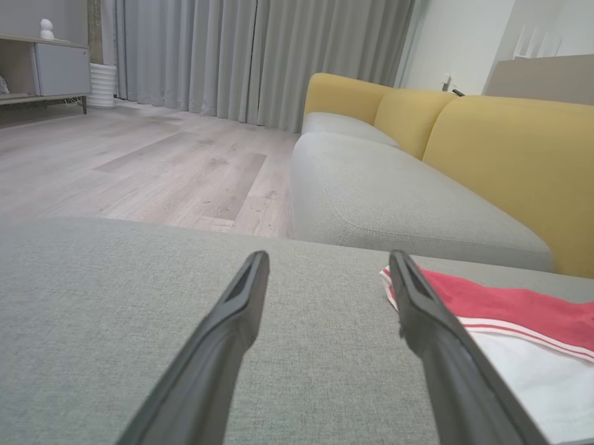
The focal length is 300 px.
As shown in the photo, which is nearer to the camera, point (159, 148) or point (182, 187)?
point (182, 187)

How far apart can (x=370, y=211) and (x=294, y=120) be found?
10.431 ft

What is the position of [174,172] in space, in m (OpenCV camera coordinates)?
(-0.635, -0.260, 1.654)

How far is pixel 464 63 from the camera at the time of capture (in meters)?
1.88

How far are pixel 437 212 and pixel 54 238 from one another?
2.111 feet

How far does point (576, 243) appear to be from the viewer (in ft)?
2.06

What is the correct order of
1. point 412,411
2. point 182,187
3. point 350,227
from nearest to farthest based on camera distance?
point 412,411 → point 350,227 → point 182,187

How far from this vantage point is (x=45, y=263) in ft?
0.94

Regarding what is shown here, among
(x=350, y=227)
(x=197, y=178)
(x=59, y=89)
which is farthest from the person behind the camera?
(x=59, y=89)

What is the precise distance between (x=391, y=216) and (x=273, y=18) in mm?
3333

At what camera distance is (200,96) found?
3483 mm

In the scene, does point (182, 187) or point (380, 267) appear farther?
point (182, 187)

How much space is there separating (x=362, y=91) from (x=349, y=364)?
9.030 feet

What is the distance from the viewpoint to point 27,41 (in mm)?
1884

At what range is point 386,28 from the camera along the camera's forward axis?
317.4 centimetres

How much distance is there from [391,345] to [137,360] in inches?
7.14

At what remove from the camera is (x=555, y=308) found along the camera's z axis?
278mm

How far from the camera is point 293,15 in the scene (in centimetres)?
315.6

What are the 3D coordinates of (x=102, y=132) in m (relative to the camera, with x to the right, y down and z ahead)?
(-1.287, -0.597, 2.125)

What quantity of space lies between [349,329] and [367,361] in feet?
0.11

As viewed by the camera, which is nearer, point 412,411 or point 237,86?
point 412,411

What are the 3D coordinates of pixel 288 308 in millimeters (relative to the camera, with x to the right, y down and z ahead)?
(-8, 74, 259)

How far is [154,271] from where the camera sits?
290 mm
